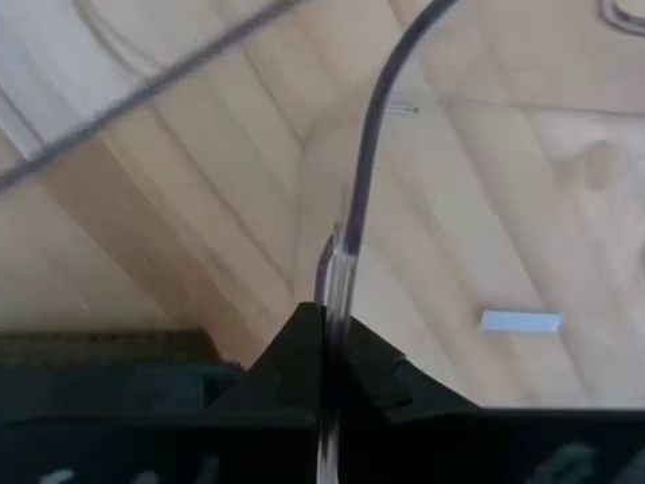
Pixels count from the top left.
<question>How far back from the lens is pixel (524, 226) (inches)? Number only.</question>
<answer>8.1</answer>
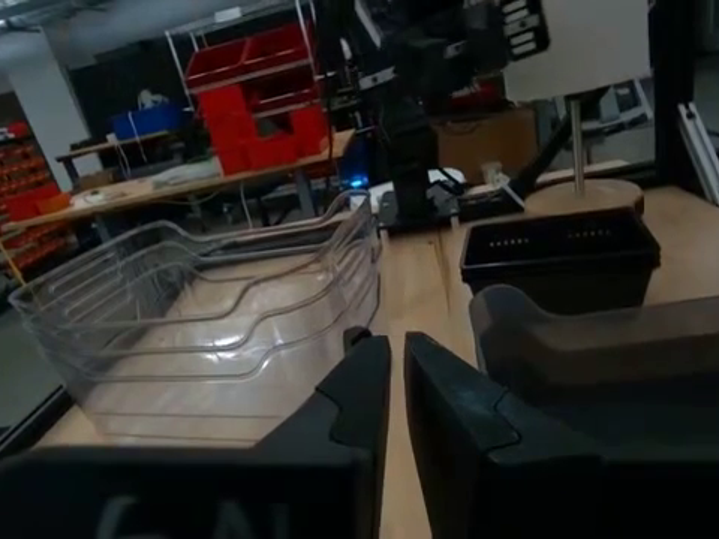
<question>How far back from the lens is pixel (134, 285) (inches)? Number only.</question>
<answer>18.7</answer>
